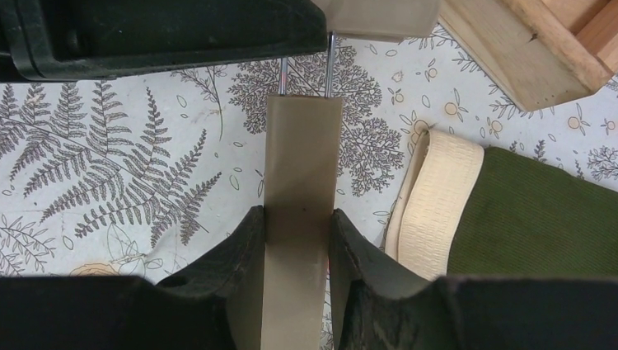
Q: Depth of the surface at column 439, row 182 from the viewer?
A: approx. 8.7 inches
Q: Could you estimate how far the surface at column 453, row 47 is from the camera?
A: approx. 9.4 inches
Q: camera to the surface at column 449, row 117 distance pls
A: approx. 9.3 inches
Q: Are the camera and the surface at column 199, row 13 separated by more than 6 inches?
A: no
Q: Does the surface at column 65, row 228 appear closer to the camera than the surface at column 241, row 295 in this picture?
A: no
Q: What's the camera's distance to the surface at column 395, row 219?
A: approx. 9.1 inches
